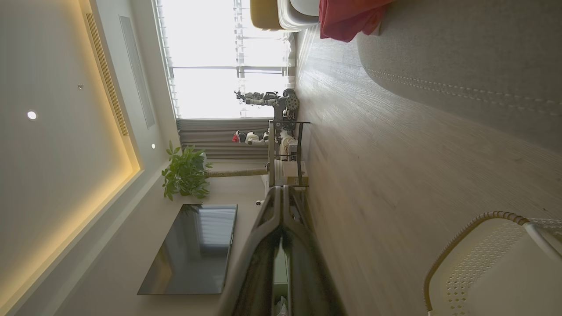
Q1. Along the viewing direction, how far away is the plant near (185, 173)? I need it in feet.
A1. 12.1 feet

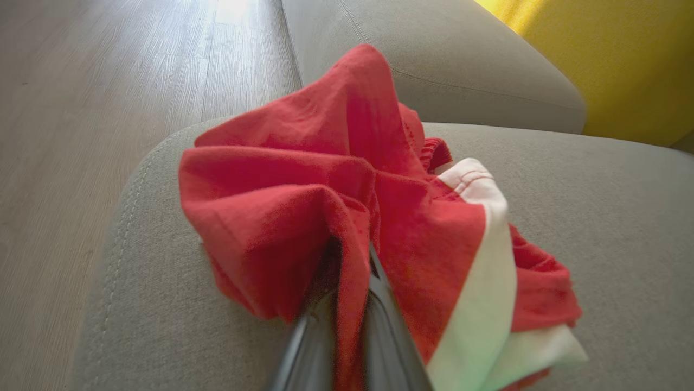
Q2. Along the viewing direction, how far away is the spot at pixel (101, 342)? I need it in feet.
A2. 0.5 feet

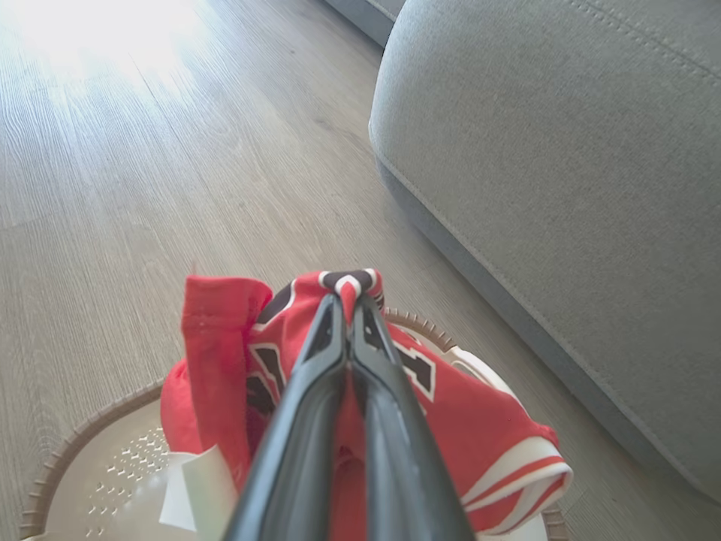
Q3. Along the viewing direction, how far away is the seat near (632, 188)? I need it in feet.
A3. 0.8 feet

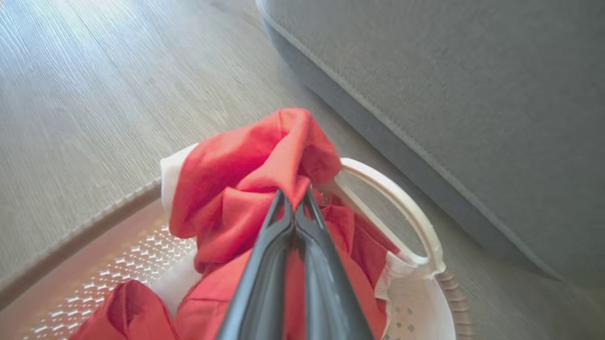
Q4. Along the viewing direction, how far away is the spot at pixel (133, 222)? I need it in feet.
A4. 0.5 feet

